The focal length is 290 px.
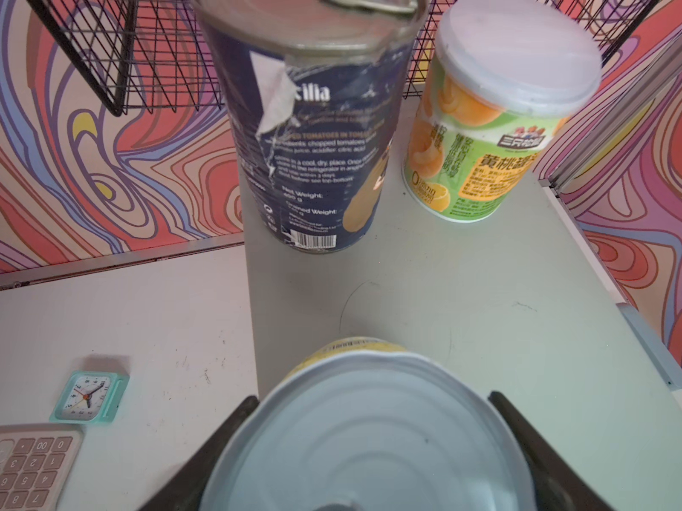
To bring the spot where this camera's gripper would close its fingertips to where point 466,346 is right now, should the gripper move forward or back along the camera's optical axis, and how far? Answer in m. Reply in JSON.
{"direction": "forward", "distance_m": 0.054}

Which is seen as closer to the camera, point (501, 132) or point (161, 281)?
point (501, 132)

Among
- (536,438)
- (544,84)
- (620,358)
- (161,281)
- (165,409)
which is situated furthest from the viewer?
(161,281)

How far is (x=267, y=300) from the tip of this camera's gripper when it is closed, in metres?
0.081

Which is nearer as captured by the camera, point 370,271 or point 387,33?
point 387,33

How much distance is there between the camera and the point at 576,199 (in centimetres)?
67.2

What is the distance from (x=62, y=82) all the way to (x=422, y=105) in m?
0.398

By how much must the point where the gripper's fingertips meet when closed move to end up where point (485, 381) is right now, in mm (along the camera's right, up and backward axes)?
(66, -11, -47)

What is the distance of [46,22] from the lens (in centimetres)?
13.8

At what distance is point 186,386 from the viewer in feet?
1.511

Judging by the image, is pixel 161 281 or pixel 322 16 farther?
pixel 161 281

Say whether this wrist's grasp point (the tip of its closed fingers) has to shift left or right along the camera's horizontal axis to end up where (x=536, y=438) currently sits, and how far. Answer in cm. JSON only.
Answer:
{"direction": "right", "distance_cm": 4.0}

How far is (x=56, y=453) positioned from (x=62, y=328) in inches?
6.70

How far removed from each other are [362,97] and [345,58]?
12mm

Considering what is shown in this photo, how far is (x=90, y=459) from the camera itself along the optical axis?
16.60 inches

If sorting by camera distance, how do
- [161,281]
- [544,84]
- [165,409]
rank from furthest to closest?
[161,281] > [165,409] > [544,84]

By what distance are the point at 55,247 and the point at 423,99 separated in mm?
640

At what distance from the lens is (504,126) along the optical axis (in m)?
0.119

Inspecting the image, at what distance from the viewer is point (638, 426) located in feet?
0.435

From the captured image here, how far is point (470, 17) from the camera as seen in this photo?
0.122 meters

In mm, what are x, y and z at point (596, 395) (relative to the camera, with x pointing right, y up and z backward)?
(135, -69, -139)

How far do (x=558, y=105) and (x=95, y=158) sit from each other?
1.690ft

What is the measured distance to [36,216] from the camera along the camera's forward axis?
0.467 meters

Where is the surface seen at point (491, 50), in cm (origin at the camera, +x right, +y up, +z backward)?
(6.4, 8.1, -11.3)

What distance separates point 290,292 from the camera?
0.519 ft

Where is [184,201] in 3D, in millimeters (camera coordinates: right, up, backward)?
(-256, 85, -504)

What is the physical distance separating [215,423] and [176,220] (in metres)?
0.321
